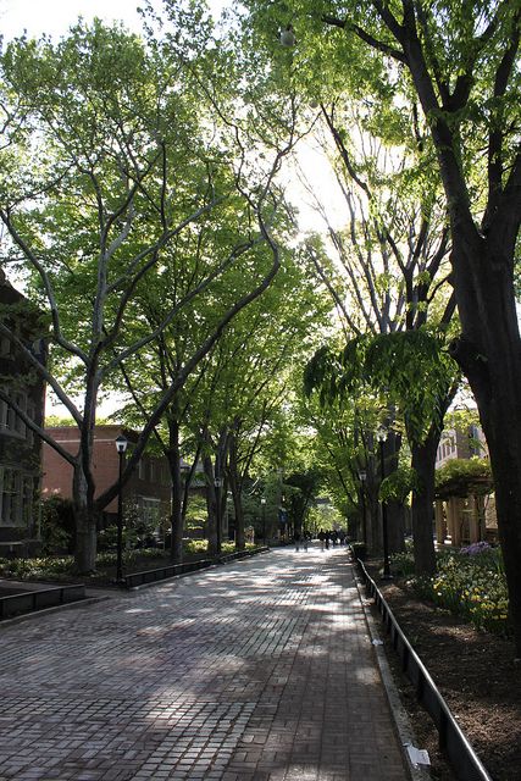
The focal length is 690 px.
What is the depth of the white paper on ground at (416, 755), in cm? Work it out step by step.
Edges: (404, 745), (430, 766)
Physical size ≈ 25.2 cm
Apparent size = √((430 − 404)² + (766 − 745)²) = 33 px
Distance from the camera = focal length × physical size ÷ apparent size = 690 × 25.2 ÷ 33 = 526.9 cm
